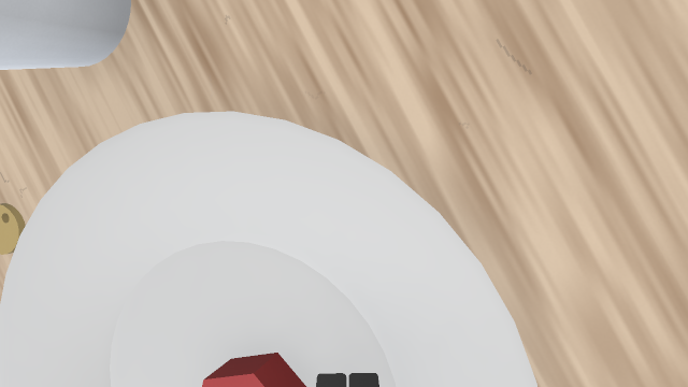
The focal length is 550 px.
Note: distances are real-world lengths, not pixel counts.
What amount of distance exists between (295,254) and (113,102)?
0.290 feet

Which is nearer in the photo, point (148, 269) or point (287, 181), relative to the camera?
point (287, 181)

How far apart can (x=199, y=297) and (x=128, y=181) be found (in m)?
0.046

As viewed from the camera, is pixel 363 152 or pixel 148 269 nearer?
pixel 363 152

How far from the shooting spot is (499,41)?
15.2cm

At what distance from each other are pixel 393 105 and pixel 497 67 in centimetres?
3.1

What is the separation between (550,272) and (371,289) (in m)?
0.052

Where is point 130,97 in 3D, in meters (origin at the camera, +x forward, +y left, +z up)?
(0.195, 0.076, 0.034)

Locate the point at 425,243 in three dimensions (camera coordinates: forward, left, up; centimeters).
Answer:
(15.0, -2.2, -1.4)

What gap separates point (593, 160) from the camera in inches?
5.81

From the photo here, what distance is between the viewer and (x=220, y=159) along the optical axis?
17.0cm

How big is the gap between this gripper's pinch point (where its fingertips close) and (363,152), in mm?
71

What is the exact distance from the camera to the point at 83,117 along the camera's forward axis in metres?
0.203

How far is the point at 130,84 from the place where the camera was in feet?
0.636

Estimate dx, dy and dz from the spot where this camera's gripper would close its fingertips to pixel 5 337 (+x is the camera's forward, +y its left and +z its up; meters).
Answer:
(0.043, 0.129, 0.003)

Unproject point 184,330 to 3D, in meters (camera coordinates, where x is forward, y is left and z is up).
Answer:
(0.194, 0.057, -0.049)

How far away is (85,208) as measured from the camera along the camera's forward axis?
190mm

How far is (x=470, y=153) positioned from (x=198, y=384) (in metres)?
0.125

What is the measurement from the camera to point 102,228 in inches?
7.52

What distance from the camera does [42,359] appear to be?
207 millimetres

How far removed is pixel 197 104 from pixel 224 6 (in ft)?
0.110

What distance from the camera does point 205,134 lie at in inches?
6.64

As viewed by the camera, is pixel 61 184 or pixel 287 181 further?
pixel 61 184
